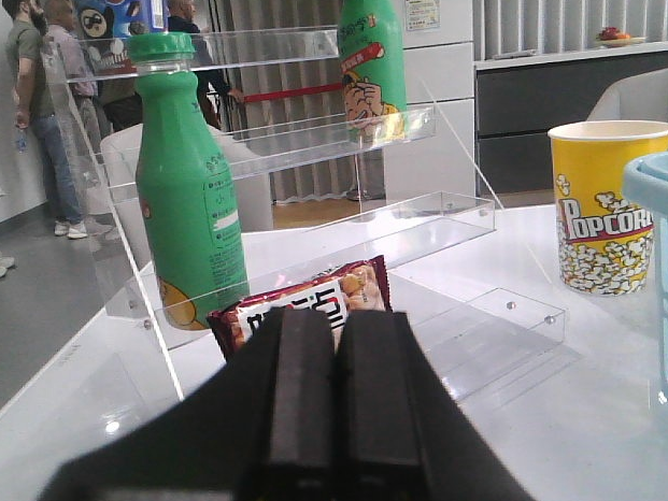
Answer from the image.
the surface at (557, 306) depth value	562 millimeters
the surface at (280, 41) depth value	551 millimeters
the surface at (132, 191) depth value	408 millimeters
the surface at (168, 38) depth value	331 millimeters
